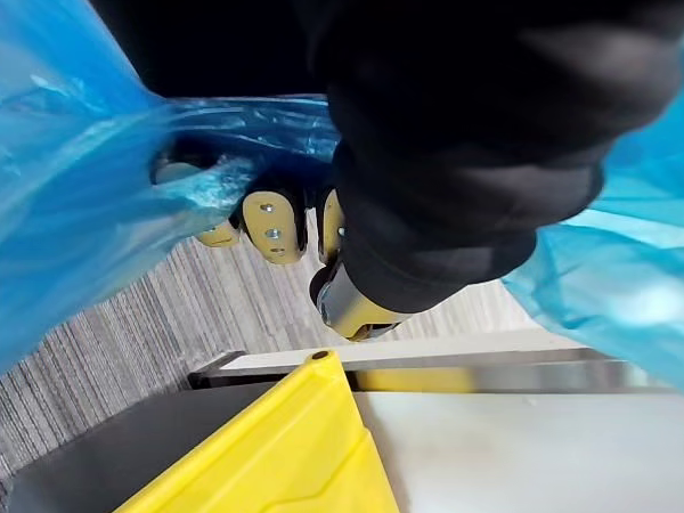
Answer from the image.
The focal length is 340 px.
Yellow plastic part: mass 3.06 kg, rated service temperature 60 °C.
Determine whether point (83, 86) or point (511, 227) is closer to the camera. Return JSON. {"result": "point (511, 227)"}
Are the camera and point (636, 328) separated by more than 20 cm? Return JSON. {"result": false}
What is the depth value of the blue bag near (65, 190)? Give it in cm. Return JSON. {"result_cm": 10.0}
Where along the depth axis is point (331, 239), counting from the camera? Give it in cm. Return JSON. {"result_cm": 11.0}
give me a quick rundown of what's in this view A black robot hand with yellow fingertip pads fills the upper middle, with see-through blue plastic on both sides. Below it are a bright yellow plastic object and a white surface with a metallic edge. Grey streaked flooring shows in the background.
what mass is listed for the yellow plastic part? 3.06 kg
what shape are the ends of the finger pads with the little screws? Rounded
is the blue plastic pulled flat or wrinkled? It's wrinkled and hanging loosely.
